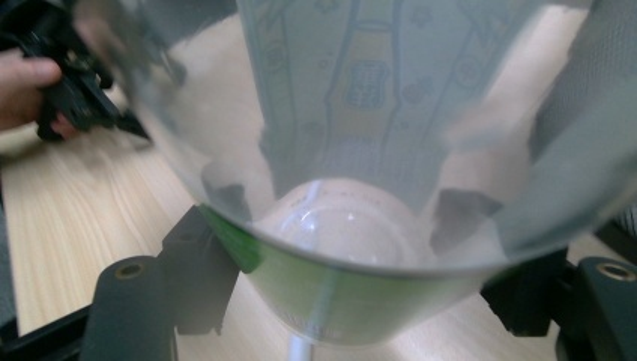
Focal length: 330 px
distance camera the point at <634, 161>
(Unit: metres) approximately 0.126 metres
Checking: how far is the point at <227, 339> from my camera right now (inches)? approximately 7.3 inches
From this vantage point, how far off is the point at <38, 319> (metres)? approximately 0.211 metres
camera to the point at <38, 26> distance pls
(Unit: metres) approximately 0.267 metres
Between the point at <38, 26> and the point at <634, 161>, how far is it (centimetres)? approximately 39.8 centimetres
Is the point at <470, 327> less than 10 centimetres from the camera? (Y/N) N
